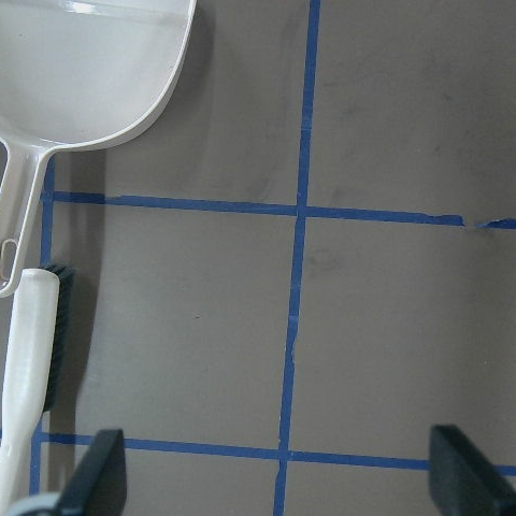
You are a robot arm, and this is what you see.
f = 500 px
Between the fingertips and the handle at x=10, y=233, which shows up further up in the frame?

The handle at x=10, y=233.

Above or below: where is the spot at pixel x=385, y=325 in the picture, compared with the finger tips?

Above.

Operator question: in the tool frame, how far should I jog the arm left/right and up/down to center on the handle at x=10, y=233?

Left by 20.3 cm / up by 5.2 cm.

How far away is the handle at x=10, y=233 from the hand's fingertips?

Around 33.2 cm.

